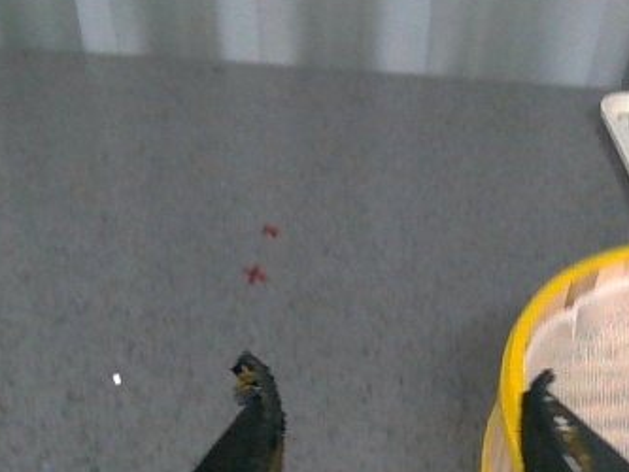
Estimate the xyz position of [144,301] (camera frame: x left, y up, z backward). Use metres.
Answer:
(0.093, -0.036, -0.415)

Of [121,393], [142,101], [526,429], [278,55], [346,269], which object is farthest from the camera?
[278,55]

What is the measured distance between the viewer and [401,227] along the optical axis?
48.8 centimetres

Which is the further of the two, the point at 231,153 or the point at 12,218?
the point at 231,153

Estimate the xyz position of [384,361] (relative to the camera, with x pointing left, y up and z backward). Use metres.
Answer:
(-0.035, -0.063, -0.377)

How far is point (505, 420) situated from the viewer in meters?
0.26

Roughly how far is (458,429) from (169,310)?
6.58 inches

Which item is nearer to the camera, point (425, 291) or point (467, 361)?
point (467, 361)

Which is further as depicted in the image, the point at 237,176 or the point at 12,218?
the point at 237,176

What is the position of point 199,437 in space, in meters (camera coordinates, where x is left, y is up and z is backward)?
(0.051, -0.089, -0.332)

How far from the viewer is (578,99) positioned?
68.7cm

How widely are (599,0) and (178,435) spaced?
1.730ft

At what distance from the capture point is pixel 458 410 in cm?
34.9

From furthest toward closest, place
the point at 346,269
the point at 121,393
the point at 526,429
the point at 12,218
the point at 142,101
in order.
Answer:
the point at 142,101 > the point at 12,218 > the point at 346,269 > the point at 121,393 > the point at 526,429

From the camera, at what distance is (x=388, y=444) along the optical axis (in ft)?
1.08

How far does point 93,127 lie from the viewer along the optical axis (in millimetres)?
610

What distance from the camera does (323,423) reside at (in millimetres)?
341

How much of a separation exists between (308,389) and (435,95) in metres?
0.40

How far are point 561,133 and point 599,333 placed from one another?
0.31 m

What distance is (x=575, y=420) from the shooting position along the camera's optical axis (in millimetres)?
89

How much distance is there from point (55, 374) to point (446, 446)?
188 mm

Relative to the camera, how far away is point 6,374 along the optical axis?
363mm

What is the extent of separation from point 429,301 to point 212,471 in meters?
0.35
